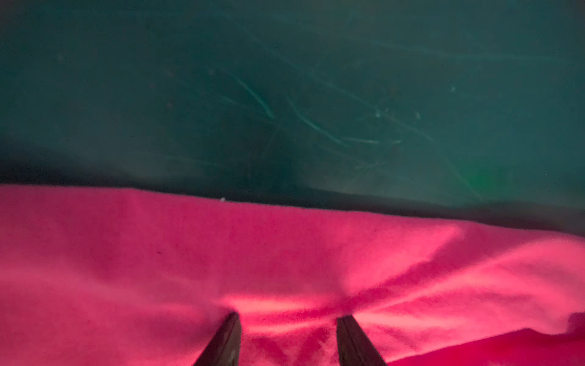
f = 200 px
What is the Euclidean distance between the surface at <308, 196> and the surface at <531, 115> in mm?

~88 millimetres

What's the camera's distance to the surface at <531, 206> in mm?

Around 95 millimetres.

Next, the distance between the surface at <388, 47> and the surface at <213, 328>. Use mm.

Estimated: 113 millimetres.

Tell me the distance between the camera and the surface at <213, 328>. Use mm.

Around 84 millimetres.

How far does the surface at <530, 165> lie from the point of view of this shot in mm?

The depth is 85 millimetres.

